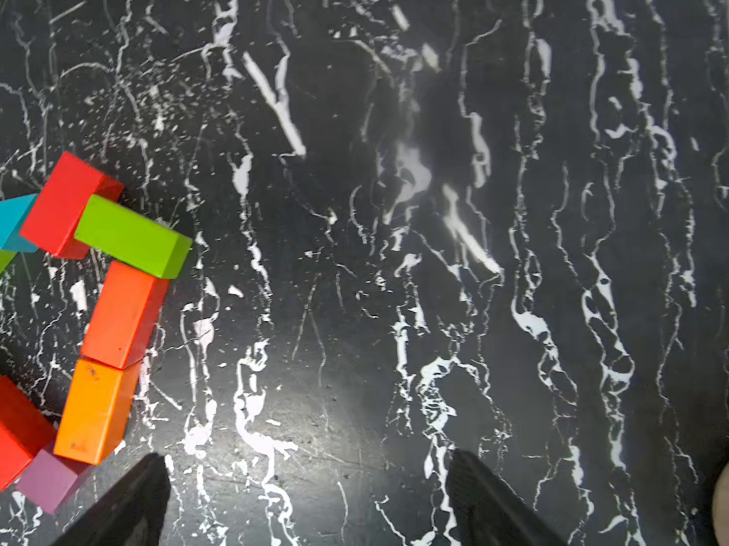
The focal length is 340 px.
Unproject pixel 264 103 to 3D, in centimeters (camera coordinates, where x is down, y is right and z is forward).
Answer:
(-11.6, -7.5, 24.1)

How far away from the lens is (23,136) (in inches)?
8.16

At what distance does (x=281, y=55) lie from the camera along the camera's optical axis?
0.800ft

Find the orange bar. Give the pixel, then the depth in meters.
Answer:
(95, 411), 0.190 meters

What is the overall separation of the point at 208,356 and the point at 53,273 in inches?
4.90

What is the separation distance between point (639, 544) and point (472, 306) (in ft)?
0.715

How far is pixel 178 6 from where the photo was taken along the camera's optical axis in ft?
0.755

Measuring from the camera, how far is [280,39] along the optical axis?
0.801 ft

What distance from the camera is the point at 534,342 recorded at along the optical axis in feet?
0.915

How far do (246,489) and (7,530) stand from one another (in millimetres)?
175

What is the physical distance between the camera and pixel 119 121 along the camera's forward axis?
0.221 metres

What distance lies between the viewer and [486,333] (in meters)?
0.272

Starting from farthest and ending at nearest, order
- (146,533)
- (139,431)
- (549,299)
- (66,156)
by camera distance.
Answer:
(549,299) → (139,431) → (66,156) → (146,533)

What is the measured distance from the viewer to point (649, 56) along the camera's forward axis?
0.299 metres

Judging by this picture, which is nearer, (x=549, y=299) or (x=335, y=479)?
(x=335, y=479)

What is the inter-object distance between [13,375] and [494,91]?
0.406 meters

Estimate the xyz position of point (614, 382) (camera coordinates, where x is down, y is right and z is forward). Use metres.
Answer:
(0.079, 0.188, 0.291)

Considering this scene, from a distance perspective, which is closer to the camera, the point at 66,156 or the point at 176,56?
the point at 66,156
